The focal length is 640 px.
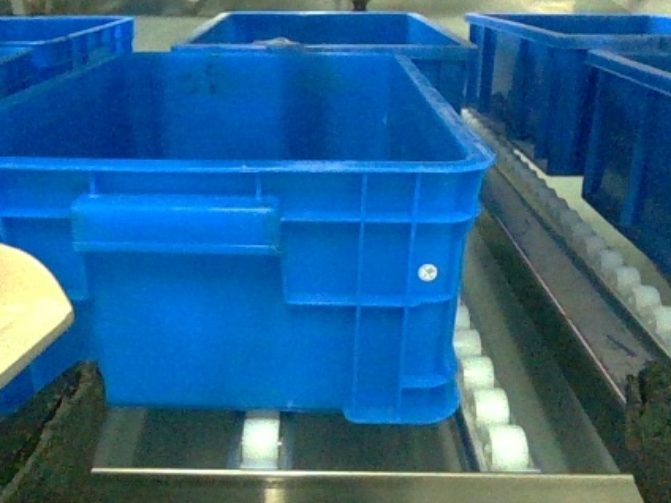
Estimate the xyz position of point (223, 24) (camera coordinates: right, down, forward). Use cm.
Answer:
(-17.9, -36.3, 99.4)

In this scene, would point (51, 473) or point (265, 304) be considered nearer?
point (51, 473)

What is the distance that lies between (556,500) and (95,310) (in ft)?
0.874

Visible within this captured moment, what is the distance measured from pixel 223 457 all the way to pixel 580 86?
2.012 feet

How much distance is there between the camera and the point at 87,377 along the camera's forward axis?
0.299 ft

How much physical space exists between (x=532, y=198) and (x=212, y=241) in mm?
558

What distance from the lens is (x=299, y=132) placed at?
725 mm

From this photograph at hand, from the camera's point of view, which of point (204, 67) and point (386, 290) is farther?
point (204, 67)

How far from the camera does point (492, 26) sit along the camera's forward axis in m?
0.974

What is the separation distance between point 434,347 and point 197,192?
0.519 ft

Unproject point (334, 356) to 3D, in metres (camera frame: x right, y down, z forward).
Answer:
(-0.001, 0.060, 0.361)

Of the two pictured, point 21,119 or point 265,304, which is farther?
point 21,119

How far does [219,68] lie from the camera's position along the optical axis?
698 mm

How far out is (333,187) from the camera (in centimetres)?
31.4

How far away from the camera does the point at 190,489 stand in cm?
32.0

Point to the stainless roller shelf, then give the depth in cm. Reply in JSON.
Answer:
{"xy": [363, 495], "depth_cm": 32.7}

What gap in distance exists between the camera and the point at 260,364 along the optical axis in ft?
1.189

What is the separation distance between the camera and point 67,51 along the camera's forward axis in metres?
0.796
